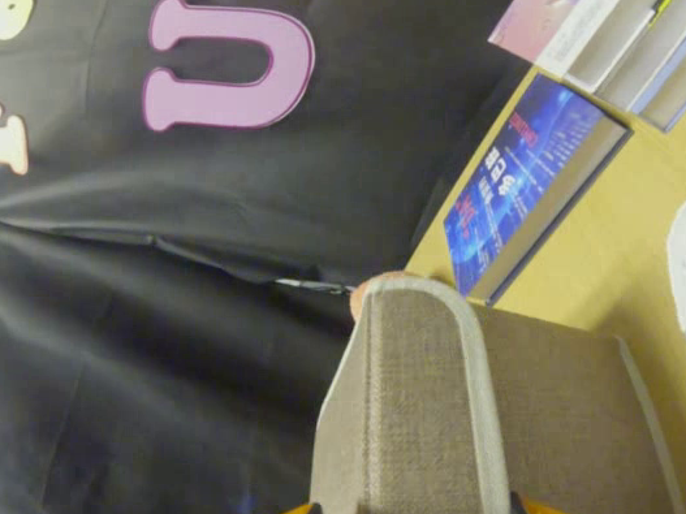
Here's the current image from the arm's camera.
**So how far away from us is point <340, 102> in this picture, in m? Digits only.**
0.682

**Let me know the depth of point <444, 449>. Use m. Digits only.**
0.119

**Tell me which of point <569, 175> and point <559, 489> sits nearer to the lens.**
point <559, 489>

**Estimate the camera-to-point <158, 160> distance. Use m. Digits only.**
0.780

